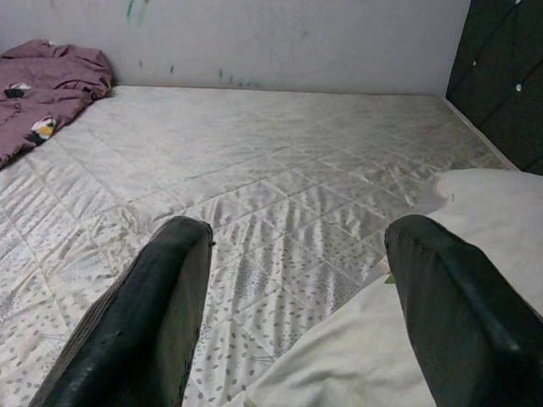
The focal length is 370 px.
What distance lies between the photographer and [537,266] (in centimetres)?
39.7

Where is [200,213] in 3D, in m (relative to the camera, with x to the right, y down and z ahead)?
(-0.145, 0.020, 0.756)

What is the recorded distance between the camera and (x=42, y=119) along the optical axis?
1.085 meters

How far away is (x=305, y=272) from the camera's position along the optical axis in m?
0.621

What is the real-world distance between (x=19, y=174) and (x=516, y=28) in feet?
4.186

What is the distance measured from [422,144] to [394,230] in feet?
3.320

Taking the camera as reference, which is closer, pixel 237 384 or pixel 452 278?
pixel 452 278

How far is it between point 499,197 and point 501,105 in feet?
1.995

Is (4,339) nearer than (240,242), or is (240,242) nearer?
(4,339)

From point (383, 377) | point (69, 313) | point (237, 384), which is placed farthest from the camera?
point (69, 313)

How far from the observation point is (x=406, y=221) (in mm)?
98

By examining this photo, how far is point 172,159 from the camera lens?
0.943 meters

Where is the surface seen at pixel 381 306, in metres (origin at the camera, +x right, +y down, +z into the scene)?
(0.117, 0.110, 0.394)

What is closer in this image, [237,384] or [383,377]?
[383,377]

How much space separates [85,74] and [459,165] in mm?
1223

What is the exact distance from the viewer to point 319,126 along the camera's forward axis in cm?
111.9

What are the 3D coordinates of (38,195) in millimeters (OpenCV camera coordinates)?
(-507, -17, 806)

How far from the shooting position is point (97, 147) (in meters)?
0.994

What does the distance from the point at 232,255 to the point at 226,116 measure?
0.644m

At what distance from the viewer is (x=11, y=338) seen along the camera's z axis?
0.515m

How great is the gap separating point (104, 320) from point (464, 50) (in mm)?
1418

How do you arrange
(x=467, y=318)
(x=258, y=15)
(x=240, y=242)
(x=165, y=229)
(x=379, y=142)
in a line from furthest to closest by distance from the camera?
(x=258, y=15), (x=379, y=142), (x=240, y=242), (x=165, y=229), (x=467, y=318)

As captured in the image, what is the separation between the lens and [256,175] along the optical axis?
0.879m
